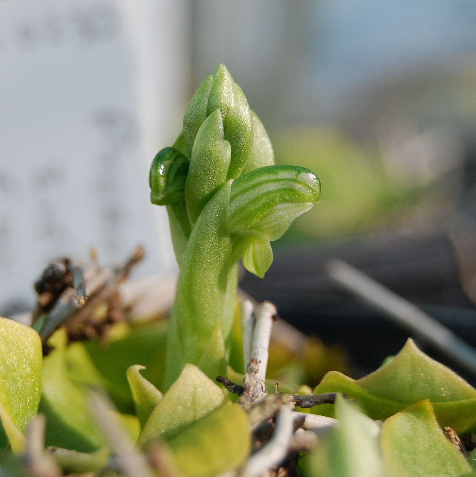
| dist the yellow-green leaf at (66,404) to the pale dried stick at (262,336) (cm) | 2.9 |
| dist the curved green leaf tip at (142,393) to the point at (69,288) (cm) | 2.2 |
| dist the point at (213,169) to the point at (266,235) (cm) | 1.0 |
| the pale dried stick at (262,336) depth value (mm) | 93 |
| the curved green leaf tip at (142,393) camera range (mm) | 89 |
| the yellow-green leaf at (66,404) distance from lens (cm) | 10.0 |
